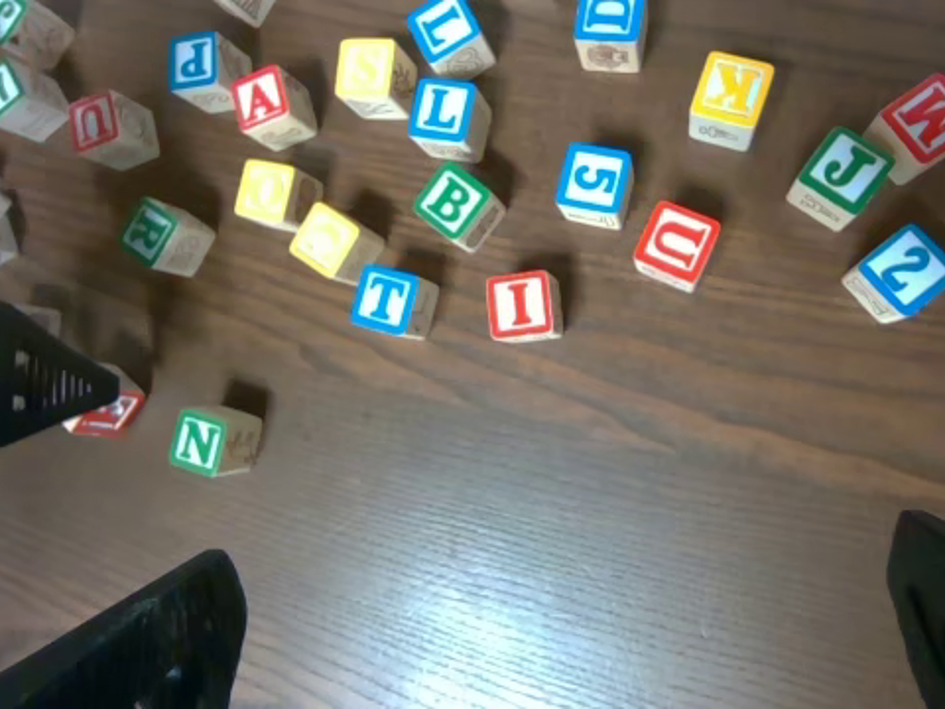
1. Would a small pan to the right move the red-faced wooden cube at x=105, y=422 closer to the edge of the picture?
yes
2. In a mirrored copy of this image, which would be further right, the red-faced wooden cube at x=105, y=422 or the blue cube at x=595, y=186?
the red-faced wooden cube
3. Ignoring the half of the frame that the yellow block at x=735, y=81 is missing from, which half remains to look at, left or right?
right
